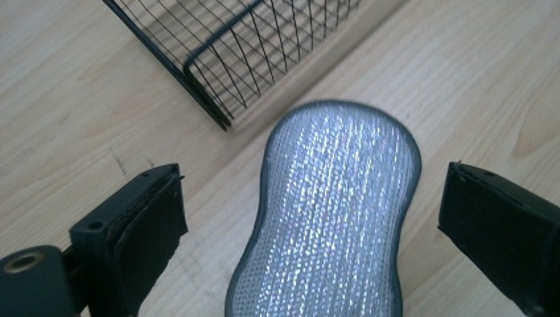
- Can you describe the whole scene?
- The camera looks down at a light wood-grain surface, with black gripper fingers at the left and right edges. Between them is a shiny, textured, silver-grey pad with a dark border, running off the bottom of the picture. Part of a black wire mesh basket or rack is visible at the top.
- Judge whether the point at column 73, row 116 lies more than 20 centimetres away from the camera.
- yes
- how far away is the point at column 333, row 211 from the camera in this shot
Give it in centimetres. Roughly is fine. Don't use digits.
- seventeen centimetres
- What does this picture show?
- A silvery, dark-edged pad with a narrowed middle lies on a pale wood-look surface between two black gripper fingers, near a black wire basket.
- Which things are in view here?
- A silver-grey scrubbing pad, part of a black wire basket or rack, two black gripper fingers and a light wood-look surface.
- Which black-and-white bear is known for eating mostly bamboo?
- It is the giant panda.
